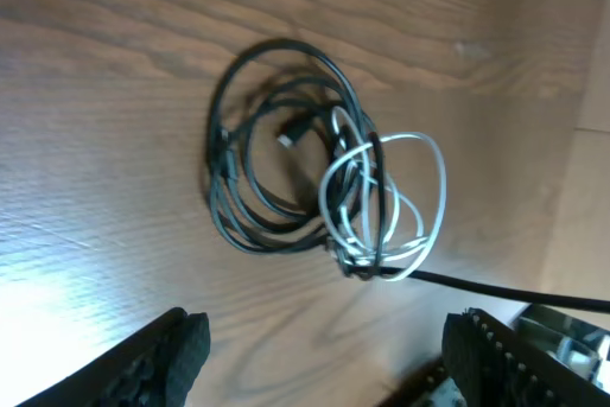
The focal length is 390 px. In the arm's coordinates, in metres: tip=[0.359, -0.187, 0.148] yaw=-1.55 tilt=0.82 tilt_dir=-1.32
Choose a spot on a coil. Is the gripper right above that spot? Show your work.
Coil: at (242, 158)
Spot straight below the gripper: (109, 196)
Error right in the image ≈ 0.081 m
Error up in the image ≈ 0.009 m
Image right, in the arm's axes = (cos(yaw), sin(yaw)) = (cos(-1.55), sin(-1.55)) = (0.021, -1.000)
Image up, in the arm's axes = (-sin(yaw), cos(yaw)) = (1.000, 0.021)
Move = error right × image right + error up × image up = 0.081 × (0.021, -1.000) + 0.009 × (1.000, 0.021) = (0.011, -0.081) m
Target = tip + move = (0.359, -0.187) + (0.011, -0.081) = (0.370, -0.268) m
Length of the move = √(0.011² + (-0.081)²) = 0.082 m
Lined up (within 0.02 m)? 0.082 ≥ 0.02, so no
